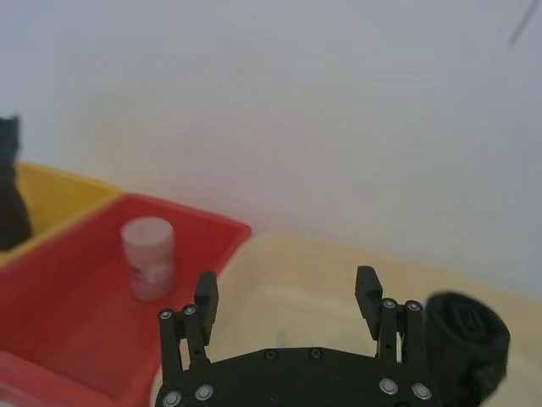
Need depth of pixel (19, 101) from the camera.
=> About 48 centimetres.
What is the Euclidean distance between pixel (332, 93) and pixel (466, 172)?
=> About 17 centimetres.
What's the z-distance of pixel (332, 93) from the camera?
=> About 36 centimetres.
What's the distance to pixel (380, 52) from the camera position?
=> About 33 centimetres.
